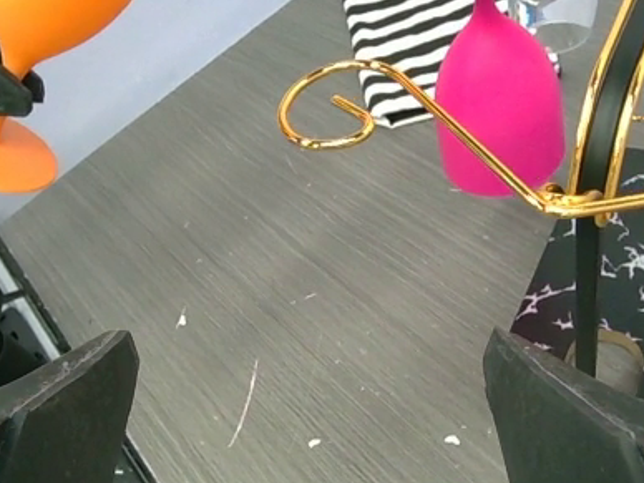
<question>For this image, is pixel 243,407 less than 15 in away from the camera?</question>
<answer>no</answer>
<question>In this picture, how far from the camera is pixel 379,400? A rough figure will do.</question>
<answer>Close to 20 in.</answer>
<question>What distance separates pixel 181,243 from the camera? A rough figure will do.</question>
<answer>Around 27 in.</answer>
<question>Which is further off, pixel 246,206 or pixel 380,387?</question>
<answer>That would be pixel 246,206.</answer>
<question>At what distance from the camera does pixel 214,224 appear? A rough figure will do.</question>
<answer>27 in or so.</answer>
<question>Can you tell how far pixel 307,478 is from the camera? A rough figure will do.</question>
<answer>It's 19 in away.</answer>
